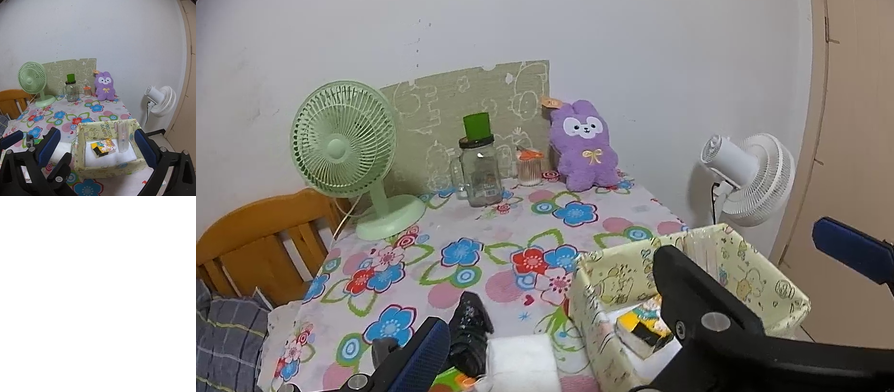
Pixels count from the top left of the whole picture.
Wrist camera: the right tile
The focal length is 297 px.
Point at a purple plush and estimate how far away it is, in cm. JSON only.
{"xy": [586, 149], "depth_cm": 60.8}
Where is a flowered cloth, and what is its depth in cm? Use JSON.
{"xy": [487, 247], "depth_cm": 47.3}
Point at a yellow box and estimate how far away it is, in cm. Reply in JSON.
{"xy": [773, 280], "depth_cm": 24.7}
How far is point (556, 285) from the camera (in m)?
0.392
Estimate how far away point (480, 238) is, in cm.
49.5
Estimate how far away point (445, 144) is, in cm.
63.4
